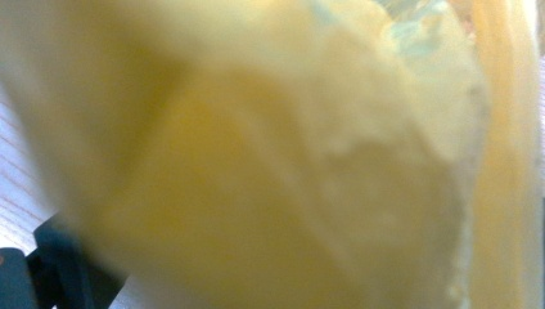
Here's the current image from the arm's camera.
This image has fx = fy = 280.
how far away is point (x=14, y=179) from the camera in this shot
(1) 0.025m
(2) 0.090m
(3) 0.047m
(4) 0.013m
(2) 0.090m

